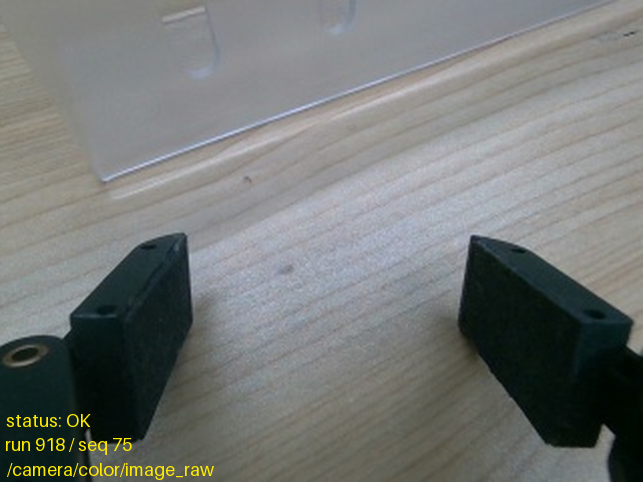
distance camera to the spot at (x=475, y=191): 132 millimeters
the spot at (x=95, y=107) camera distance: 99 millimeters
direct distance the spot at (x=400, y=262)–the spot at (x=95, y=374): 80 millimeters
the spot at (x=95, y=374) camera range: 63 millimeters
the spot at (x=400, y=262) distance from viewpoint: 120 millimeters
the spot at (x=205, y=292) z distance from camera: 111 millimeters
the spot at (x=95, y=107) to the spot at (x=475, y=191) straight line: 105 millimeters
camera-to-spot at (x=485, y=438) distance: 100 millimeters
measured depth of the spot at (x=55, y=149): 130 millimeters
